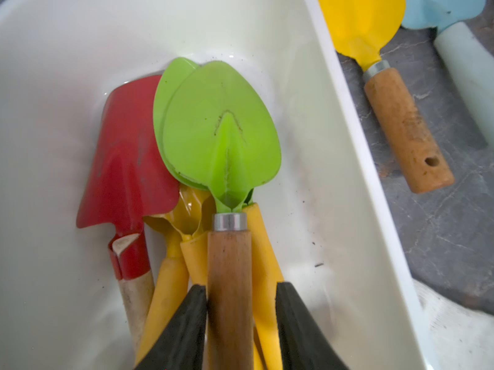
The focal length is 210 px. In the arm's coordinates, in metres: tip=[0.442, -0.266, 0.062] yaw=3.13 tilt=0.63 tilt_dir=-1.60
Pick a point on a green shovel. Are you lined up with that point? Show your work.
Green shovel: at (218, 128)
Spot straight below the gripper: (238, 296)
Gap right in the image ≈ -0.011 m
Gap up in the image ≈ 0.079 m
Image right, in the arm's axes = (cos(yaw), sin(yaw)) = (cos(3.13), sin(3.13)) = (-1.000, 0.012)
Image up, in the arm's axes = (-sin(yaw), cos(yaw)) = (-0.012, -1.000)
Move = gap right × image right + gap up × image up = -0.011 × (-1.000, 0.012) + 0.079 × (-0.012, -1.000) = (0.010, -0.079) m
Goal = tip + move = (0.442, -0.266) + (0.010, -0.079) = (0.452, -0.345) m
Length of the move = √(0.010² + (-0.079)²) = 0.080 m
Lined up (within 0.02 m)? 0.080 ≥ 0.02, so no
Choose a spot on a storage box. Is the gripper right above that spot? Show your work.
Storage box: at (35, 79)
Spot straight below the gripper: (238, 296)
Gap right in the image ≈ -0.112 m
Gap up in the image ≈ 0.105 m
Image right, in the arm's axes = (cos(yaw), sin(yaw)) = (cos(3.13), sin(3.13)) = (-1.000, 0.012)
Image up, in the arm's axes = (-sin(yaw), cos(yaw)) = (-0.012, -1.000)
Move = gap right × image right + gap up × image up = -0.112 × (-1.000, 0.012) + 0.105 × (-0.012, -1.000) = (0.111, -0.106) m
Goal = tip + move = (0.442, -0.266) + (0.111, -0.106) = (0.553, -0.372) m
Length of the move = √(0.111² + (-0.106)²) = 0.153 m
Lined up (within 0.02 m)? 0.153 ≥ 0.02, so no
